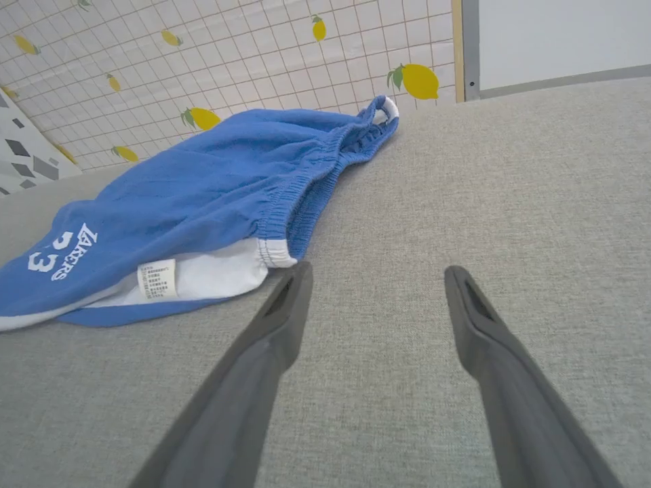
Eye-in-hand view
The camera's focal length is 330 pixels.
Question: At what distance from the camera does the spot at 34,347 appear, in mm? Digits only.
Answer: 252

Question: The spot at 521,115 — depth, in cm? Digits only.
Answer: 28.1

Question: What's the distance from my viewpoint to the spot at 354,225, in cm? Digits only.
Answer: 23.4

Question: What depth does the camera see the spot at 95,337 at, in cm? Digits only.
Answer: 23.8

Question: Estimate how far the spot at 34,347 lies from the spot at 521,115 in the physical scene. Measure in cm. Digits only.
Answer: 42.4

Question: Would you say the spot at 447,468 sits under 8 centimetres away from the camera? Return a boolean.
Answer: false

